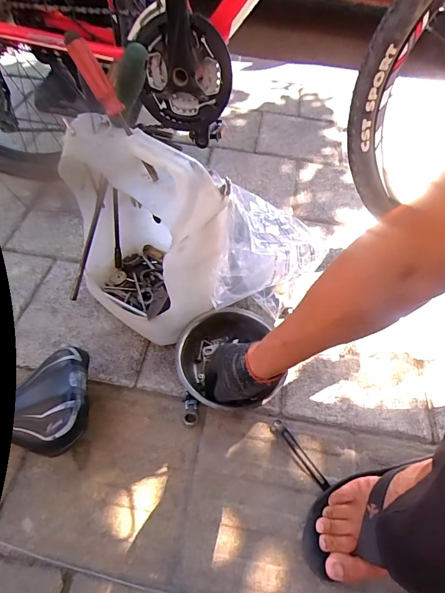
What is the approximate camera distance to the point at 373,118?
677mm

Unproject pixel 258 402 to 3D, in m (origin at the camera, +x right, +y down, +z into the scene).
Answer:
(0.056, 0.162, 0.566)

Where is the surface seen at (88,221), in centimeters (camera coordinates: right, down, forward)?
(-22.0, -12.3, 60.6)

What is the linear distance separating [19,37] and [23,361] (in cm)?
55.6

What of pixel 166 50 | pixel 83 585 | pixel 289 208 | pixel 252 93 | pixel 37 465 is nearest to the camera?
pixel 83 585

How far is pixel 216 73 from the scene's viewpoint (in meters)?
0.649

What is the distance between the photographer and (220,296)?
578mm

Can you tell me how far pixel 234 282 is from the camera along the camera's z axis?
0.620 metres

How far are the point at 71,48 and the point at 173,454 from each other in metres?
0.553

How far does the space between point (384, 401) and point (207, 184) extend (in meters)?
0.480

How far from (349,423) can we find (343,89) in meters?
1.211

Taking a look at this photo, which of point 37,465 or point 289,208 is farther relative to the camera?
point 289,208

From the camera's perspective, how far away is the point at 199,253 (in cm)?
58.0

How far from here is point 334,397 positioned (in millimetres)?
643

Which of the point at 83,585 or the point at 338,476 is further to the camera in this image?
the point at 338,476

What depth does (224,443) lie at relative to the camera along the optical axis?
58.5 cm

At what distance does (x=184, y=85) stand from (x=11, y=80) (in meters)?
0.585

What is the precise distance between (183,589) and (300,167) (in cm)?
95.7

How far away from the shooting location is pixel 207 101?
0.664 metres

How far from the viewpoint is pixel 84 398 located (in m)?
0.502

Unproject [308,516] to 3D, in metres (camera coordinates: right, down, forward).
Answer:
(0.122, 0.310, 0.520)

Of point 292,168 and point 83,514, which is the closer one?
point 83,514

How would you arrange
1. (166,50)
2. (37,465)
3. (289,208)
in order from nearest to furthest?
(37,465) → (166,50) → (289,208)
